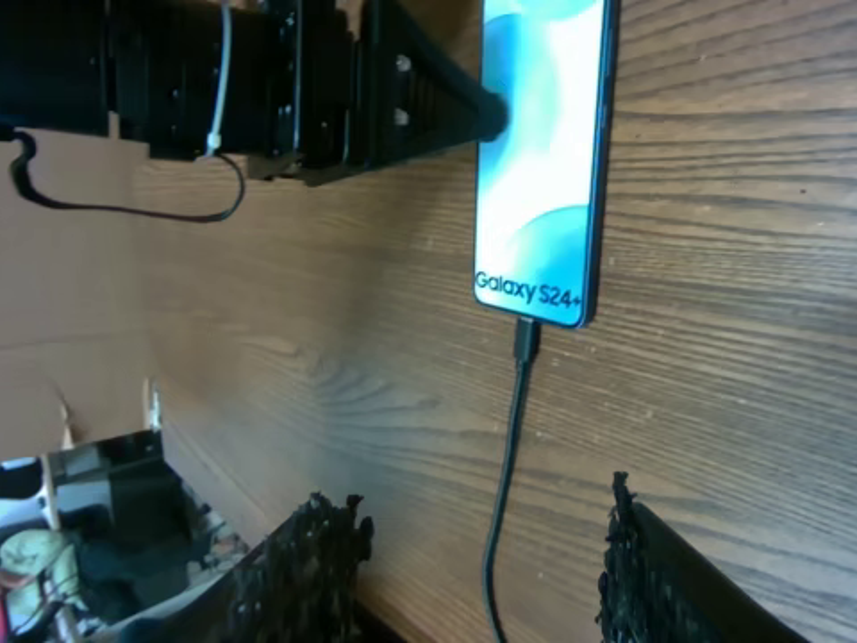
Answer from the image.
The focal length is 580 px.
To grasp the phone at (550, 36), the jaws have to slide right.
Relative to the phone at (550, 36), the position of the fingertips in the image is lower.
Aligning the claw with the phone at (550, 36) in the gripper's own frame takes 3 cm to the right and 8 cm up.
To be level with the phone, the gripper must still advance 21 cm.
